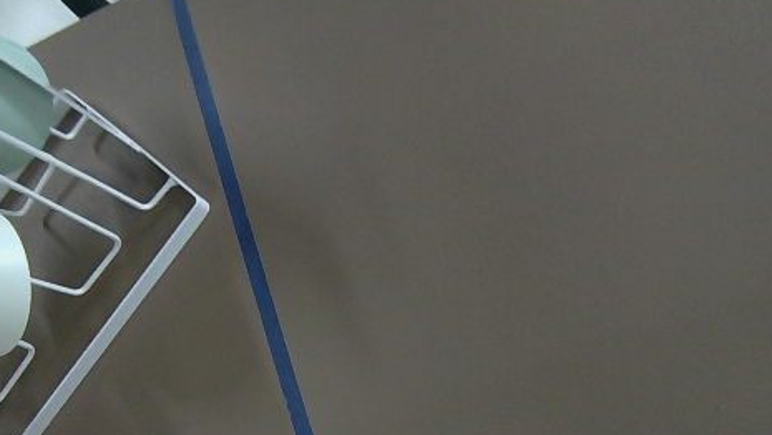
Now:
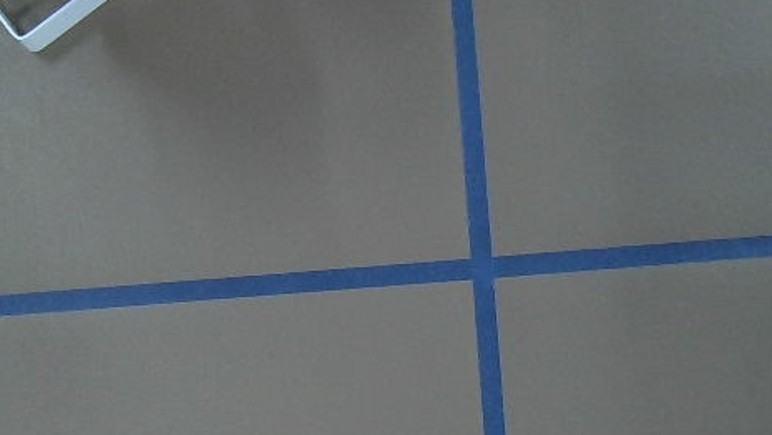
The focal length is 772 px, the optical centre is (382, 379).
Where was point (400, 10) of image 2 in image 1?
[242, 392]
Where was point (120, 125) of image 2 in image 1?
out of view
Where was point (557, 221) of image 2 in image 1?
out of view
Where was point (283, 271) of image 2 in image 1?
out of view
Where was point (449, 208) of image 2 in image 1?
out of view
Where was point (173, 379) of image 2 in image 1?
out of view
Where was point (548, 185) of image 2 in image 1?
out of view
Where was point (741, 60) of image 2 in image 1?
[525, 359]
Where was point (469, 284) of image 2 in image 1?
out of view
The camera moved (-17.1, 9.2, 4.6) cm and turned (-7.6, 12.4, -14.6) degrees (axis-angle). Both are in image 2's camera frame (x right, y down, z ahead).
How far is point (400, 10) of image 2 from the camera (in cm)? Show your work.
Match in image 1: (242, 392)
Lens distortion: small
Corrected for the turn = (242, 392) rotated by (7.6, -12.4, 14.6) degrees = (74, 226)
Disparity in x = 74 - 400 = -326 px
Pixels from centre = 74 - 382 = -308 px
Depth = (focal length * move right - pixels from centre * move ahead) / disparity = (772 * (-17.1) - (-308) * 4.6) / (-326) = (-13201.2 - (-1416.8)) / (-326) = -11784.4 / (-326) = 36.1 cm
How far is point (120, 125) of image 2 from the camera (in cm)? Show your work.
Match in image 1: out of view, so can't triangulate
Estimated depth ~ 36.5 cm
